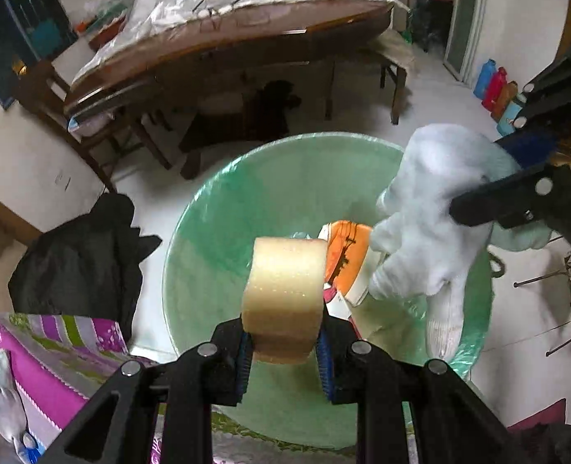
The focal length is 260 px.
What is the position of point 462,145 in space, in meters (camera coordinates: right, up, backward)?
(0.078, 0.039, -0.087)

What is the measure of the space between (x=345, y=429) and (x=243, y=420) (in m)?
0.07

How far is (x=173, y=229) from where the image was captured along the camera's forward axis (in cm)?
109.5

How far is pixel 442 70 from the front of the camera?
56.50 inches

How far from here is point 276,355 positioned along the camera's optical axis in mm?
102

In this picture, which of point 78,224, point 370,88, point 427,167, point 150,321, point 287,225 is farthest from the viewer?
point 370,88

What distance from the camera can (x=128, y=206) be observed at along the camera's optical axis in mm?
1197

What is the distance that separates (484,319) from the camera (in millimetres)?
127

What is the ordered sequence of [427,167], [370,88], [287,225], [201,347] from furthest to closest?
[370,88]
[287,225]
[427,167]
[201,347]

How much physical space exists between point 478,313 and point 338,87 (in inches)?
62.98

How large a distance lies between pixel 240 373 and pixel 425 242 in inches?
4.02

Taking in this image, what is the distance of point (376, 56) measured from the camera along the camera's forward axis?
0.85 meters

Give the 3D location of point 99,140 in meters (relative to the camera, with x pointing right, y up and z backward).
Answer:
(-0.927, 0.464, -0.951)

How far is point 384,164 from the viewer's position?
0.22 m

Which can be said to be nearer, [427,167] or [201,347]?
[201,347]

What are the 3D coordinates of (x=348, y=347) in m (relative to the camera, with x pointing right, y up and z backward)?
(0.021, -0.038, -0.077)

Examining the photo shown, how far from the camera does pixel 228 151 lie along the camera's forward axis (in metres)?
1.25

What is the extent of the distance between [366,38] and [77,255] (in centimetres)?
131.1

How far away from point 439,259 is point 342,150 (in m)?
0.15

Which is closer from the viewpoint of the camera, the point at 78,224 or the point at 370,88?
the point at 78,224

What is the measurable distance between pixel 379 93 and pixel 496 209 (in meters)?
1.60

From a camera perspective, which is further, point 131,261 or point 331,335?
point 131,261

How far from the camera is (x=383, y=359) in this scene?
0.07 m
